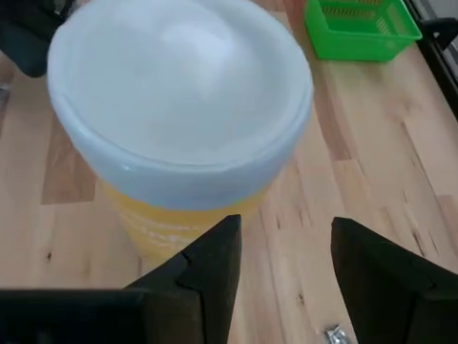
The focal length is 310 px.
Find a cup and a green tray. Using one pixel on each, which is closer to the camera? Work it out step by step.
Cup: pixel (181, 89), depth ≈ 12.0 cm
Green tray: pixel (369, 18), depth ≈ 51.7 cm
Depths: 12.0 < 51.7
Answer: cup
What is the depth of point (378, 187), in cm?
37.8
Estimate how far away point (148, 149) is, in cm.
10.5
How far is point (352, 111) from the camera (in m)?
0.425
